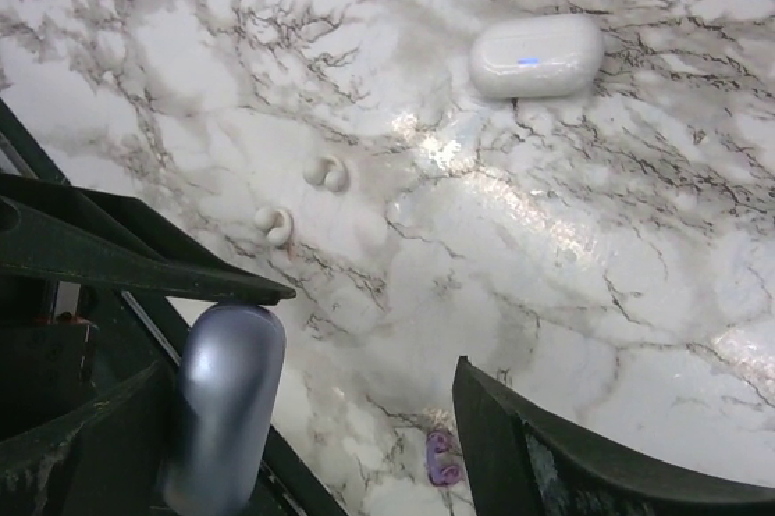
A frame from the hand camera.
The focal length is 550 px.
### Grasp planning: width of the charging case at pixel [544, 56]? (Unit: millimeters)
39 millimeters

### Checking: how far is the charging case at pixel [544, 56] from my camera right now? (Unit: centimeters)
27.2 centimeters

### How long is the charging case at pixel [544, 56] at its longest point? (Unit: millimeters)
66 millimeters

